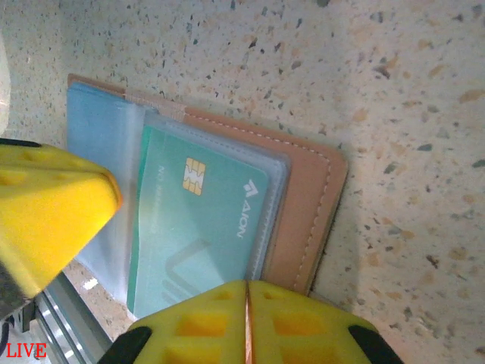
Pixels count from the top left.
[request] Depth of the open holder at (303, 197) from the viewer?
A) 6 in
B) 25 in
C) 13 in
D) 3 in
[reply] D)
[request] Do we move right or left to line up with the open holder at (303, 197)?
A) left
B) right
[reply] B)
